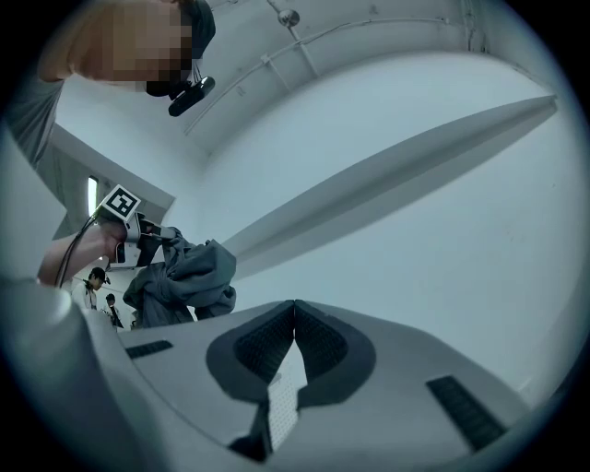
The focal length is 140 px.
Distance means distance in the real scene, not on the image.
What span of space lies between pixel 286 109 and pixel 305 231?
103.9 cm

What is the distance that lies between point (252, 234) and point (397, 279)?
0.593 metres

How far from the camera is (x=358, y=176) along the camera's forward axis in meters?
0.463

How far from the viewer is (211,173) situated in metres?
1.110

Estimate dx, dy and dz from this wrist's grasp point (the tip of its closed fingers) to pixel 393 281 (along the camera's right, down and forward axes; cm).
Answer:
(31.4, 9.5, 27.6)

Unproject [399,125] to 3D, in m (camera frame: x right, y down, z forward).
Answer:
(0.378, -0.403, 0.365)

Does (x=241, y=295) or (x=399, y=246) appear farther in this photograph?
(x=241, y=295)

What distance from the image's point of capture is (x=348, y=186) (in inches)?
19.68

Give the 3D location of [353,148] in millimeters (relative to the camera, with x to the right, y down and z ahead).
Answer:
(201, -306, 429)

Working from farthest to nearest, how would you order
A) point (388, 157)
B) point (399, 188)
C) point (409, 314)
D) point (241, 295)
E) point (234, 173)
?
1. point (234, 173)
2. point (241, 295)
3. point (399, 188)
4. point (388, 157)
5. point (409, 314)

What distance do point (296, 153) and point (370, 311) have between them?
680mm

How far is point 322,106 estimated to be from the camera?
653mm

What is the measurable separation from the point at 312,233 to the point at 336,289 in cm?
24.2

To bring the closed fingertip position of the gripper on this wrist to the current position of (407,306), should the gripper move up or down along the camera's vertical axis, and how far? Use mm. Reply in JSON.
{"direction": "down", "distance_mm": 165}

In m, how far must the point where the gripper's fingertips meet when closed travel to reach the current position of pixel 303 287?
0.443

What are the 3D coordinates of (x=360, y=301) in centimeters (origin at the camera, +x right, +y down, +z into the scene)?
(20.9, 21.9, 40.9)

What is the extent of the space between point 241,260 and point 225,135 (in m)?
1.616

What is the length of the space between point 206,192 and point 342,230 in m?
1.084

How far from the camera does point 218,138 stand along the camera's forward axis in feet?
4.572

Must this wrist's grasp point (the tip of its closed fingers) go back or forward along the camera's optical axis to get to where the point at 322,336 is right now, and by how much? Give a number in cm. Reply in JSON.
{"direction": "back", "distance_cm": 3.3}

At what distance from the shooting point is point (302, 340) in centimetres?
9.3

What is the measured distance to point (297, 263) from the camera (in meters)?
0.574

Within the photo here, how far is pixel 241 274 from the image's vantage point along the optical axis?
0.704 metres

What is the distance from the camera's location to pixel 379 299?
384 mm

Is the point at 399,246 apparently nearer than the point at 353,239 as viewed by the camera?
Yes

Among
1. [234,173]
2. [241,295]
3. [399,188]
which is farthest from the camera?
[234,173]

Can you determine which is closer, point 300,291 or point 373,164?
point 373,164
